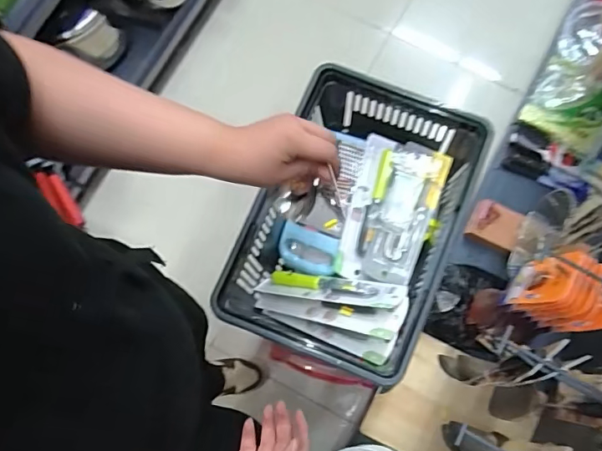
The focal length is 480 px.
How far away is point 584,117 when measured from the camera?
1.368 metres

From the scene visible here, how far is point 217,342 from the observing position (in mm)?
1425

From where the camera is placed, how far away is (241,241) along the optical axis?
80.0cm

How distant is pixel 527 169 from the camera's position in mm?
1369

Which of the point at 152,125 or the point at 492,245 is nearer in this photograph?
the point at 152,125

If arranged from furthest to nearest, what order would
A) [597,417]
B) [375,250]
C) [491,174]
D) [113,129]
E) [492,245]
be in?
[491,174]
[492,245]
[375,250]
[597,417]
[113,129]

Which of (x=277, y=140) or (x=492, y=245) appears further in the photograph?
(x=492, y=245)

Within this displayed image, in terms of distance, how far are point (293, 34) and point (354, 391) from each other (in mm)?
1360

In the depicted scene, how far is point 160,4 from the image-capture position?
155.0 cm

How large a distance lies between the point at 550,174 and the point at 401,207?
0.743 metres

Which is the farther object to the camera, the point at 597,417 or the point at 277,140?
the point at 597,417

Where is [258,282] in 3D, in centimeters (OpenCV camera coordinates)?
(-7.6, 10.7, 87.5)

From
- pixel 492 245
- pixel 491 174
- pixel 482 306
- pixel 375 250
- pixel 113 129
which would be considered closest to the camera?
pixel 113 129

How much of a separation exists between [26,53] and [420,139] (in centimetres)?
64.7

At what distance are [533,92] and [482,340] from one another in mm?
766

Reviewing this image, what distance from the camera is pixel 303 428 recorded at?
0.535 metres

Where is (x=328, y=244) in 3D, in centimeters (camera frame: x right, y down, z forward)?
(5.3, 3.8, 89.7)

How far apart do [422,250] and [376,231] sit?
0.316 ft

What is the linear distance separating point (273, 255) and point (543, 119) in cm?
93.6

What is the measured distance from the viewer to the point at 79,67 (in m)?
0.472

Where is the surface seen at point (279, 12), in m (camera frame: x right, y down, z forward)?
(-0.072, -0.783, 1.913)

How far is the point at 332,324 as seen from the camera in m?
0.807

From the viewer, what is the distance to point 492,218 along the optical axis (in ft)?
4.241
